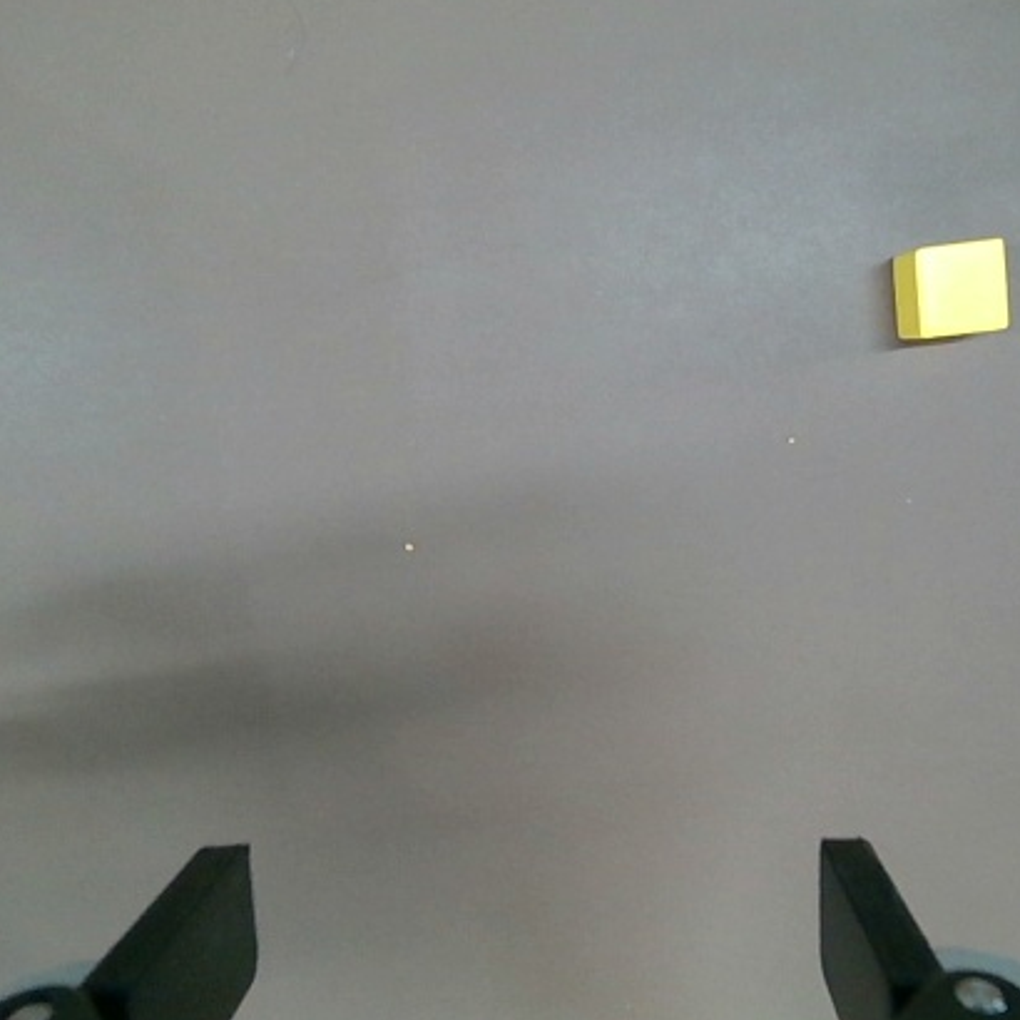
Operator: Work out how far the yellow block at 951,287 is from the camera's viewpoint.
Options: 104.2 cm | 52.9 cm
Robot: 52.9 cm
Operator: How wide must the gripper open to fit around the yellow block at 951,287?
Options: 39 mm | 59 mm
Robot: 59 mm
